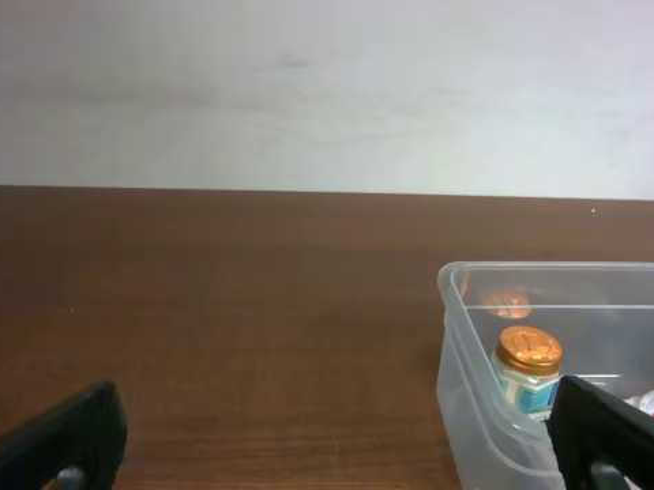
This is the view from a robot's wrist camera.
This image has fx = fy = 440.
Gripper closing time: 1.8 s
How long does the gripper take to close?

1.8 s

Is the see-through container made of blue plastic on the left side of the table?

No, the see-through container is colourless and sits on the right side.

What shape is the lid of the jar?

Round

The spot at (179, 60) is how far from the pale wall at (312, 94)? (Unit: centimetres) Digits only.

16.8

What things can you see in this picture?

There is a brown wooden surface, a pale wall, a clear plastic bin, a small jar with a gold-coloured lid, part of another item in the bin, and two black gripper fingers.

